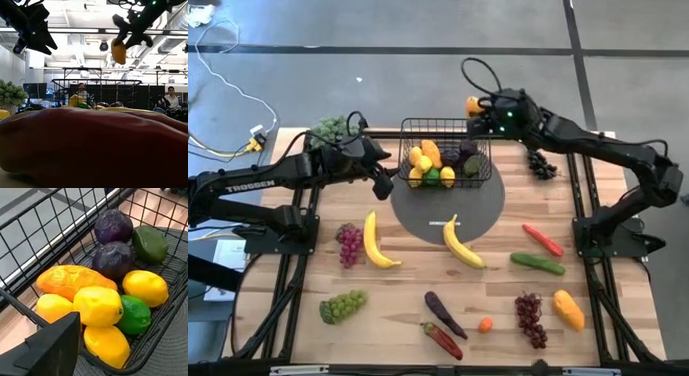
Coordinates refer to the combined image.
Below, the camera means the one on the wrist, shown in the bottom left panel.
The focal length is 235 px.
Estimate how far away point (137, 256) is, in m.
0.415
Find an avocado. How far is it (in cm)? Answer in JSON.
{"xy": [150, 245], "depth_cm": 39.2}
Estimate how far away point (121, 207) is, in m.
0.500
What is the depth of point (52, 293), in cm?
32.9
